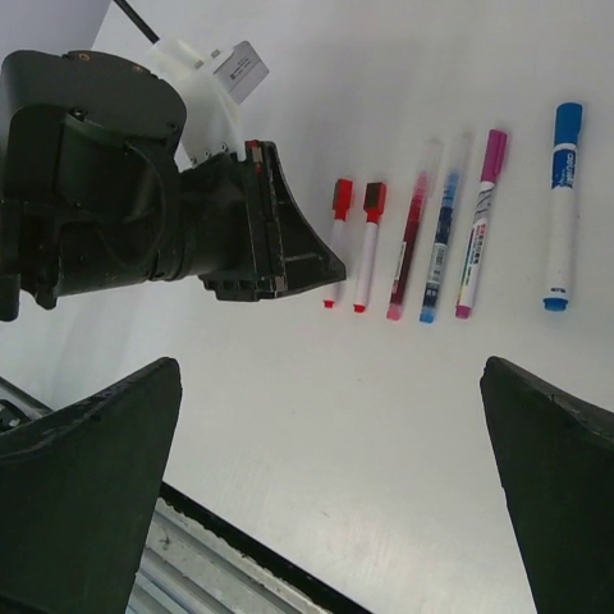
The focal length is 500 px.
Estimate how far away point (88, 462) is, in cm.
9.2
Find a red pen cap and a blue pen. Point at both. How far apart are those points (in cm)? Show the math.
Red pen cap: at (495, 146), depth ≈ 35.5 cm
Blue pen: at (462, 146), depth ≈ 37.7 cm
Difference across the image ≈ 2.0 cm
Depth difference = 37.7 - 35.5 = 2.2 cm
Distance = √(difference across the image² + depth difference²) = √(2.0² + 2.2²) = 3.0 cm
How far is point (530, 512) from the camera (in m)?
0.113
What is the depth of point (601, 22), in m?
0.351
